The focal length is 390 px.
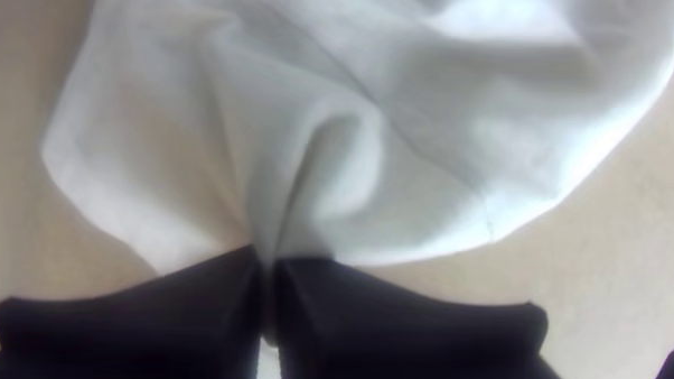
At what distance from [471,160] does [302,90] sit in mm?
56

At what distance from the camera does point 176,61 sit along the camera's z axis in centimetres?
12.3

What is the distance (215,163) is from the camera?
0.396 ft

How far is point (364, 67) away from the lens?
117 mm

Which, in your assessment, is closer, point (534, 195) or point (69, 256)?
point (534, 195)

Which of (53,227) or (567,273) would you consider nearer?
(567,273)

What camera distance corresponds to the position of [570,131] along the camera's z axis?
10.8cm

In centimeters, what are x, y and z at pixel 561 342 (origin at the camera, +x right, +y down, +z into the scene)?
(8.3, 5.7, 11.5)

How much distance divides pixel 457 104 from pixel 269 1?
72mm

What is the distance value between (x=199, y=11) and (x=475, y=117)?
0.336 feet

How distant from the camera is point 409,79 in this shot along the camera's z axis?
4.60 inches

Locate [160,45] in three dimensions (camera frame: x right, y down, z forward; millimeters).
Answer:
(-65, -53, 125)

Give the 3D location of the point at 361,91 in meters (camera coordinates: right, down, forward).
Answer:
(0.008, -0.030, 0.117)

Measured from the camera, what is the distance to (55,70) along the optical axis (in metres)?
0.150

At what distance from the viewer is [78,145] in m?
0.133

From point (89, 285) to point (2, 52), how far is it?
0.161 meters

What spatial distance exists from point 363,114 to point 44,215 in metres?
0.155

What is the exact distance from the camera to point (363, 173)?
0.370 ft

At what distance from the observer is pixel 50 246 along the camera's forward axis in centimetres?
14.4
